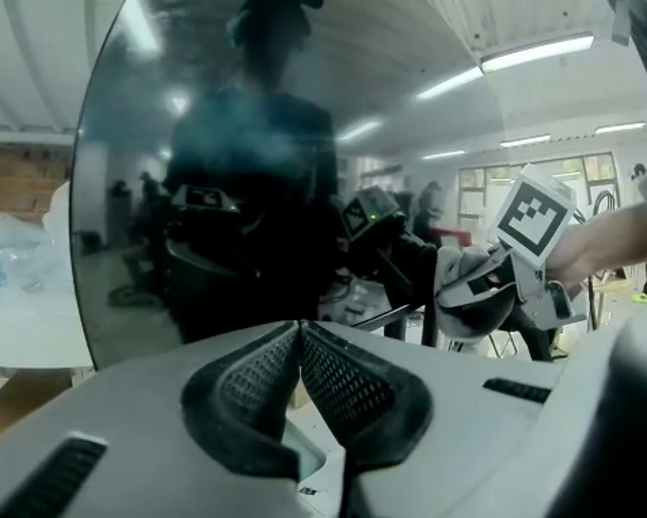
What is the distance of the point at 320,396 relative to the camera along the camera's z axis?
3.91 inches

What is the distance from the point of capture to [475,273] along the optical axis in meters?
0.233

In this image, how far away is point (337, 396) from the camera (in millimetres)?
88

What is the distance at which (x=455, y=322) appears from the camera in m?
0.262

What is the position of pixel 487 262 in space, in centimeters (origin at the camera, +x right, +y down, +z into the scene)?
(20.8, 1.1, 23.2)

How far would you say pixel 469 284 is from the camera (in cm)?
23.2

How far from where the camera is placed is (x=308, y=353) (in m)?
0.106

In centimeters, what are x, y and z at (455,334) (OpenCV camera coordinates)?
(18.4, 11.0, 26.7)

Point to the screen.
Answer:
[246, 148]

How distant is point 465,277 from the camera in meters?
0.244

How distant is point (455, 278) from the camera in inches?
10.32
